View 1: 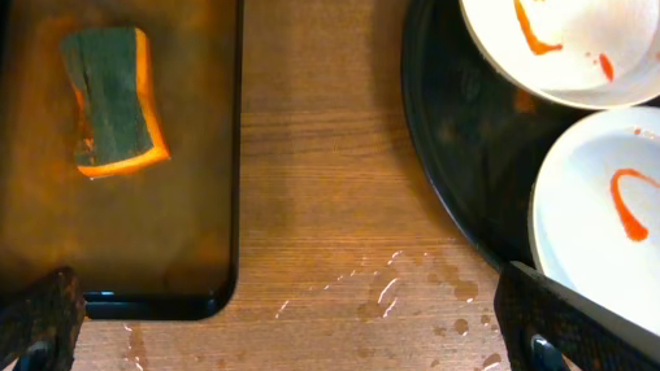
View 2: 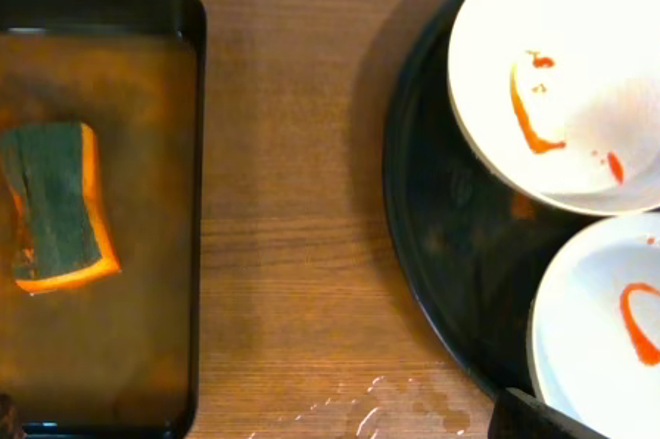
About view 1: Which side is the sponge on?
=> left
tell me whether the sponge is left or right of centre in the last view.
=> left
